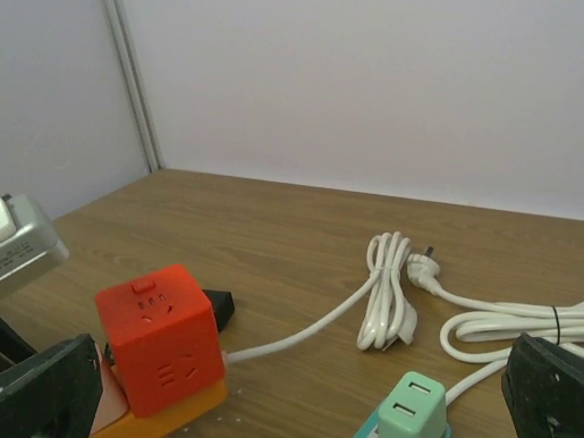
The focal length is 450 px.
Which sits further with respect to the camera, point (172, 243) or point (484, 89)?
point (172, 243)

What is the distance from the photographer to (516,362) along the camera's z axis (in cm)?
9.1

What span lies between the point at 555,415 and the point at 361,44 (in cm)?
60.6

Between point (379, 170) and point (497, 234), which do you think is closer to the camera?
point (497, 234)

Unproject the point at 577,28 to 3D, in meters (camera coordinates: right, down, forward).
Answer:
(0.314, -0.209, 0.474)

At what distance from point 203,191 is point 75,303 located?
1.050 feet

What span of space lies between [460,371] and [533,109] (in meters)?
0.352

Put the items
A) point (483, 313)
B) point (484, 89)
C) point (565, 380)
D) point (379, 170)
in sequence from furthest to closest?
1. point (379, 170)
2. point (484, 89)
3. point (483, 313)
4. point (565, 380)

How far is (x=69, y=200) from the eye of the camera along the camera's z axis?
2.699ft

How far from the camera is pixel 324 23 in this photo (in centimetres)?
62.8

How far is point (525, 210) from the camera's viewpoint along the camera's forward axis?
0.591m

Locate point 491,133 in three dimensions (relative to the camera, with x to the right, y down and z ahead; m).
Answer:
(0.261, -0.112, 0.572)

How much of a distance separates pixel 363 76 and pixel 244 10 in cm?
22.3

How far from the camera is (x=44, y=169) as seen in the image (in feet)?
2.553

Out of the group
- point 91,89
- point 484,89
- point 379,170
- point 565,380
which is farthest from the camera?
point 91,89

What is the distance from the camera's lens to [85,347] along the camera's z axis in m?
0.092

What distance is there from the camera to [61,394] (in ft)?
0.272

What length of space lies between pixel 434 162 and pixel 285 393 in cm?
40.9

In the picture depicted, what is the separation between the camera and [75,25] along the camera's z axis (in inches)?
30.97

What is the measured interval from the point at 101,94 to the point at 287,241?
0.523m

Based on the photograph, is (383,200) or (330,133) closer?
(383,200)

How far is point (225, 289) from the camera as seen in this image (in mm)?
502

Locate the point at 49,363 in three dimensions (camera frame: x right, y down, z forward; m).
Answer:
(-0.043, 0.026, 0.080)
